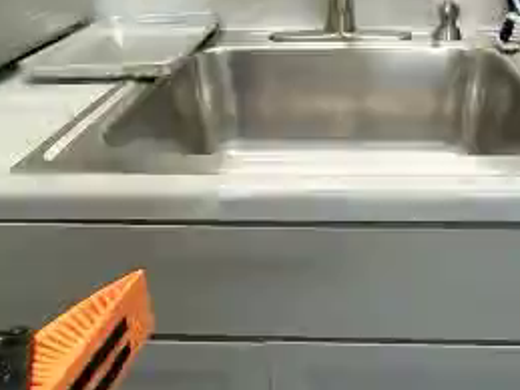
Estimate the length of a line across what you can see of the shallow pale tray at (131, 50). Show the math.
Real size ~ 24.1 cm
Endpoints: (38, 52), (199, 49)
Apparent size = sqrt((199 - 38)**2 + (52 - 49)**2) = 161 px
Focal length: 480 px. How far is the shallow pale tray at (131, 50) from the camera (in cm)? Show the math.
Distance from the camera = focal length * real size / apparent size = 480 * 24.1 / 161 = 71.9 cm
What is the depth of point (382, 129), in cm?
89.1
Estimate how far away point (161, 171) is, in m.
0.47
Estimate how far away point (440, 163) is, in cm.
47.5
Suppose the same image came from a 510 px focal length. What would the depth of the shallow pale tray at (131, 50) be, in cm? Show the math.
Distance from the camera = focal length * real size / apparent size = 510 * 24.1 / 161 = 76.3 cm
